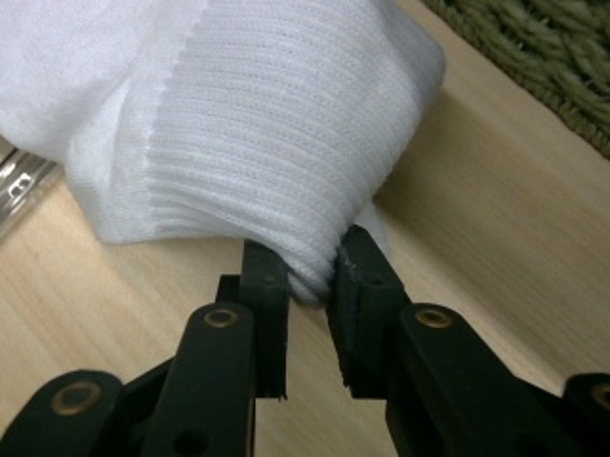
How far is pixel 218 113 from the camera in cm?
8.3

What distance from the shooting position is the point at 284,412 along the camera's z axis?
0.408ft

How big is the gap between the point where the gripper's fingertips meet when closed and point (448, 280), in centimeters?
4.9

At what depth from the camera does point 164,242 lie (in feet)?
0.422

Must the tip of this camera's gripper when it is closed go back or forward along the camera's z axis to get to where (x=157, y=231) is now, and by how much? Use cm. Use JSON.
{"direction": "back", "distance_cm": 1.7}

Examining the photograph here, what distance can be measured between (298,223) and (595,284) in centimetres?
10.0

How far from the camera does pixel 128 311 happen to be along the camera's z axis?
0.414 feet

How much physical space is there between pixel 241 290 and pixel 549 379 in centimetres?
10.4

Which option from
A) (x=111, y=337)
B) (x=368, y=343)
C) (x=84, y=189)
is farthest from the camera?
(x=111, y=337)

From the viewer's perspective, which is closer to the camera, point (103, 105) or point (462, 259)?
point (103, 105)

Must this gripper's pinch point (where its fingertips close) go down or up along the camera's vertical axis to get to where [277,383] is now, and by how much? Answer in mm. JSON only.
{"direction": "down", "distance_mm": 22}

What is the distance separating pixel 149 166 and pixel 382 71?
5.3cm

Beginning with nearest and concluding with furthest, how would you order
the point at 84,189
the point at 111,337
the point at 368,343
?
the point at 368,343
the point at 84,189
the point at 111,337

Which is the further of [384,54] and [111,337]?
[111,337]

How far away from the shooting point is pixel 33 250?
0.418ft

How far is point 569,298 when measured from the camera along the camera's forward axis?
13.0 centimetres

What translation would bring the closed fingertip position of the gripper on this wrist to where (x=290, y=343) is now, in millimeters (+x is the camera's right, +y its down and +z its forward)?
(-3, 29, 14)

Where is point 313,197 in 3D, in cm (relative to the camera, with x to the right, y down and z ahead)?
(0.2, -0.6, 8.6)

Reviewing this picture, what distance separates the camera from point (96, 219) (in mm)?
101

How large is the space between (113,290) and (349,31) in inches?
3.99

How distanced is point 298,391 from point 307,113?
0.275ft

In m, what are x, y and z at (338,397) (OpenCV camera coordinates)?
(0.010, 0.051, 0.125)

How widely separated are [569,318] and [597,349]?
0.011 metres

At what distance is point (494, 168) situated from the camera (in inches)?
5.27

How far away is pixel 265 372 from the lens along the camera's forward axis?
7.4 centimetres

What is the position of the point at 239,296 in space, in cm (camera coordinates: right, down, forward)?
(-1.2, 1.2, 7.5)

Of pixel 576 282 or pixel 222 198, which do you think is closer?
pixel 222 198
